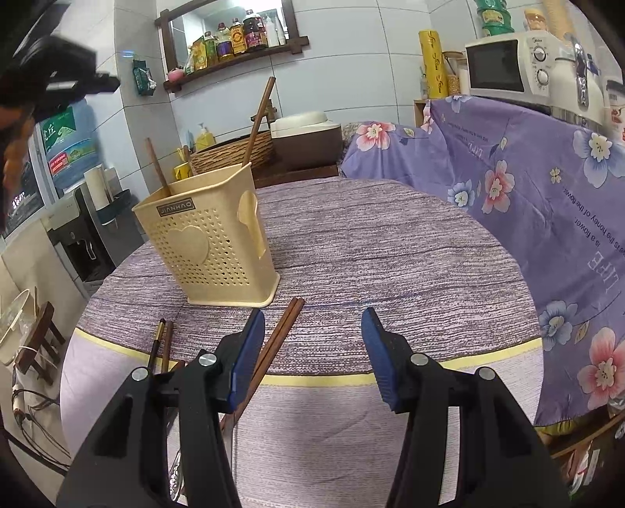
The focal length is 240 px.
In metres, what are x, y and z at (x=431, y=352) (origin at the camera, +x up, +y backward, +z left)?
(-0.089, -0.181, -0.105)

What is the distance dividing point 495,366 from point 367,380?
120 mm

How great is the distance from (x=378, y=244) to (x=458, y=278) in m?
0.127

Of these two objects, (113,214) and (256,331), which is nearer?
(256,331)

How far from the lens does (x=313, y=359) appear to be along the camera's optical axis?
0.208 m

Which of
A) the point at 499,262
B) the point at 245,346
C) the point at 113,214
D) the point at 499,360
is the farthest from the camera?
the point at 113,214

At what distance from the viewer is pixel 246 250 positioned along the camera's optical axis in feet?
0.776

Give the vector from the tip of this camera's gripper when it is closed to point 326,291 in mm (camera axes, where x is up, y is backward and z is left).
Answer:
(-9, -151, -14)

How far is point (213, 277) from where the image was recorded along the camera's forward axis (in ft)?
0.862

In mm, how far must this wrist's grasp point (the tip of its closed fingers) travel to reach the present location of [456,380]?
82

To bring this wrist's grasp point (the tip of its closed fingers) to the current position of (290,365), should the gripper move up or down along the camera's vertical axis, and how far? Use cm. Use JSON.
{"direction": "down", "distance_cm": 6.9}

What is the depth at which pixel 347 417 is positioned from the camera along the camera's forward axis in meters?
0.155

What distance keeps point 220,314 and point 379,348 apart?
0.240 m

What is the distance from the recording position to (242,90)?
3.186 ft

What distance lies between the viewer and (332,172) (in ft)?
2.520

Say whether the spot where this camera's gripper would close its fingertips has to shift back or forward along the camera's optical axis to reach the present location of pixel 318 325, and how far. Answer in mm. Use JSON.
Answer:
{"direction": "forward", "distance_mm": 112}

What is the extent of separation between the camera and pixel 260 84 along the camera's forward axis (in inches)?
37.88

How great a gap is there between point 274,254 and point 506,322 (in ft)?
1.072

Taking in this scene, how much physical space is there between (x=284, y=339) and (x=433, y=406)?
0.197 metres

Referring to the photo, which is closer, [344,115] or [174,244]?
[174,244]

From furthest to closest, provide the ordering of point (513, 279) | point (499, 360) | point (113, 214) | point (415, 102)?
point (415, 102), point (113, 214), point (513, 279), point (499, 360)

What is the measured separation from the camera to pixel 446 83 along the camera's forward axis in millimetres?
754

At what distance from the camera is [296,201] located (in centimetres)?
52.5

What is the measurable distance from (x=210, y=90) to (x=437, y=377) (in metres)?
1.376

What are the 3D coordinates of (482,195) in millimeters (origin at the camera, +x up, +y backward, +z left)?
(178, -602, -530)

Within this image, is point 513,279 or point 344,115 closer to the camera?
point 513,279

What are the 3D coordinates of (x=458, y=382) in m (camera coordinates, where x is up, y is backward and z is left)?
(-0.046, -0.064, -0.052)
